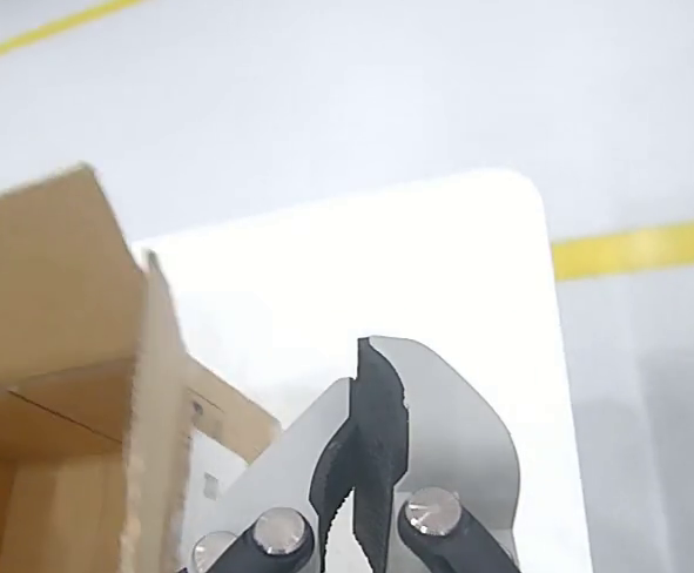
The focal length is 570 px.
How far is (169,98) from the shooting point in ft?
6.247

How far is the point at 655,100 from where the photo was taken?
4.374 feet

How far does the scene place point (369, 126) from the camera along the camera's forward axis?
156.7 centimetres

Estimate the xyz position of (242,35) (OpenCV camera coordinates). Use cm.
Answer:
(-34.7, -78.3, 195.3)

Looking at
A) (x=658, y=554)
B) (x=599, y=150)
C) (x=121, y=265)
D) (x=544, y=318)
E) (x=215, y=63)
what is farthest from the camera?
(x=215, y=63)

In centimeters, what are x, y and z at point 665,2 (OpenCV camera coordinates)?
(78.8, -70.6, 148.3)

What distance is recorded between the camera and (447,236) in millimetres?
544

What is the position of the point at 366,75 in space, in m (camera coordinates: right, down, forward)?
(0.042, -0.570, 1.676)

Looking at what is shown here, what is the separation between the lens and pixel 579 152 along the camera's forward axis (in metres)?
1.322

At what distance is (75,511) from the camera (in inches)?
20.17

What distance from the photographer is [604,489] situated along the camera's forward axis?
91.8 cm

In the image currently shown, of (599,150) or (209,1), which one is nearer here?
(599,150)

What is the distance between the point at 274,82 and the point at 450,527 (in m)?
1.826

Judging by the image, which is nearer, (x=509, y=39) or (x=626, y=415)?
(x=626, y=415)

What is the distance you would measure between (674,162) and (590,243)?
271 mm

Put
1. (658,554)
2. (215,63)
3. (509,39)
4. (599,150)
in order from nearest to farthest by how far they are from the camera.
(658,554)
(599,150)
(509,39)
(215,63)

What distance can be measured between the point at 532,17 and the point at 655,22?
0.310 m

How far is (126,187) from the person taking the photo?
1.745 metres

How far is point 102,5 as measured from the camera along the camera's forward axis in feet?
7.670

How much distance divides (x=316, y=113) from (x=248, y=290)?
3.839 ft

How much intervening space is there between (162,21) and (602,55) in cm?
149.3

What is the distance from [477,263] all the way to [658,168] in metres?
0.931

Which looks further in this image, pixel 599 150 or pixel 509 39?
pixel 509 39
